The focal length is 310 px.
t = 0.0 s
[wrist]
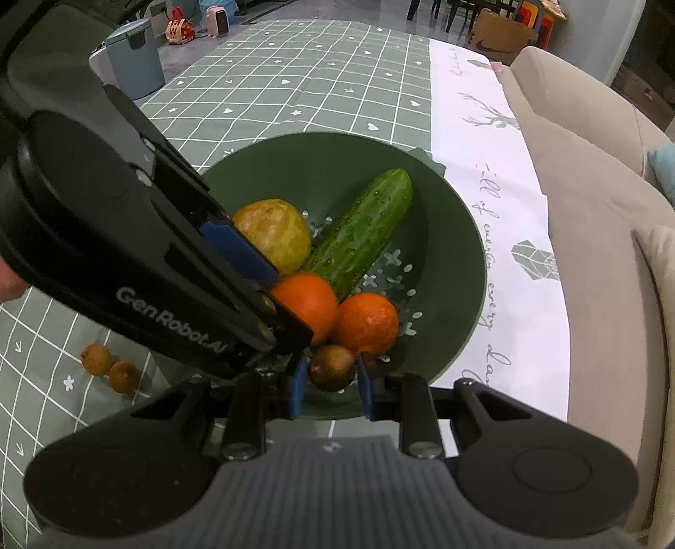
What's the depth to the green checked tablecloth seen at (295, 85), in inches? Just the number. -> 15.7
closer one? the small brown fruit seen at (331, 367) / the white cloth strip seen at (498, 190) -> small brown fruit
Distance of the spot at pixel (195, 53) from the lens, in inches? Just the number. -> 56.1
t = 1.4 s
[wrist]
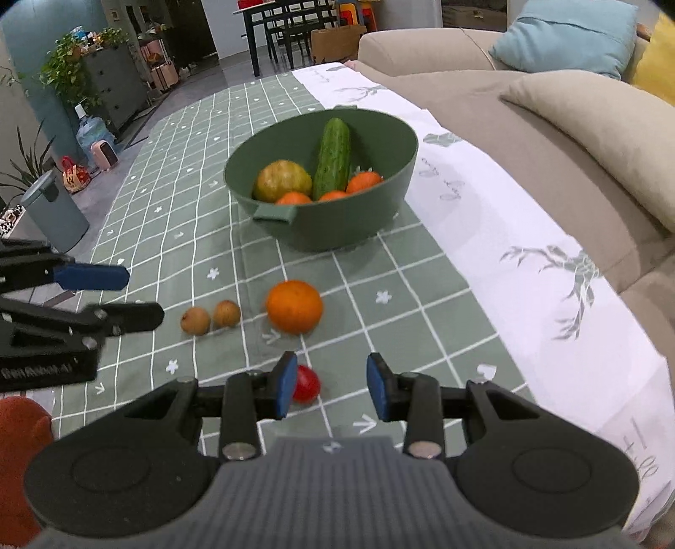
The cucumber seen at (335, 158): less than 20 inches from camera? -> yes
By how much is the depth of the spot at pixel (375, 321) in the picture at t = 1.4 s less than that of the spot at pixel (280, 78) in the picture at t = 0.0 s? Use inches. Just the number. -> 6.4
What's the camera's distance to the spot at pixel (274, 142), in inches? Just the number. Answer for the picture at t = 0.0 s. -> 8.4
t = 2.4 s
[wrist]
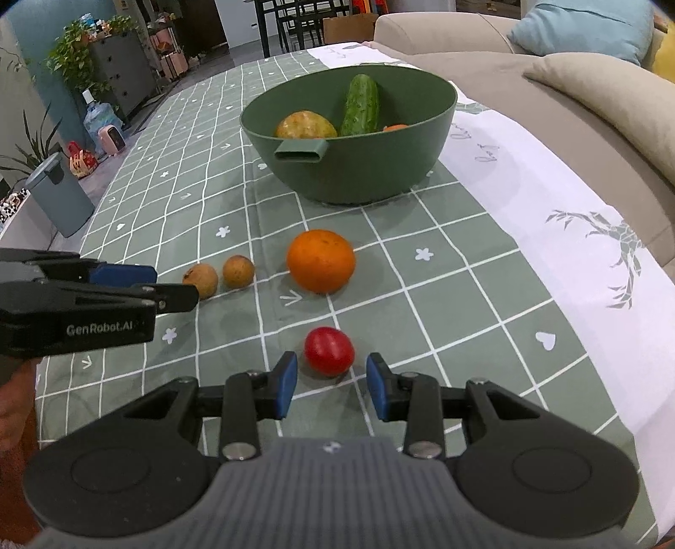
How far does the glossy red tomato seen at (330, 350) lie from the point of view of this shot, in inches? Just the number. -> 6.6
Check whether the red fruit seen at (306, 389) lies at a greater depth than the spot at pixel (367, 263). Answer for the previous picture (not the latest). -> no
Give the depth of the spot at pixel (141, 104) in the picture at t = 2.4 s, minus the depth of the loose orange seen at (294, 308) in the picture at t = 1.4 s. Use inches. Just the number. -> 91.3
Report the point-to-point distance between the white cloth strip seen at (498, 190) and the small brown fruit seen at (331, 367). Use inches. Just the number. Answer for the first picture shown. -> 11.5
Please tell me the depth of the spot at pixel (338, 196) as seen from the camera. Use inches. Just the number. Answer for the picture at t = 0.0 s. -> 10.1
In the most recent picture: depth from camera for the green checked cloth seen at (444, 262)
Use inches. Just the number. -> 8.4
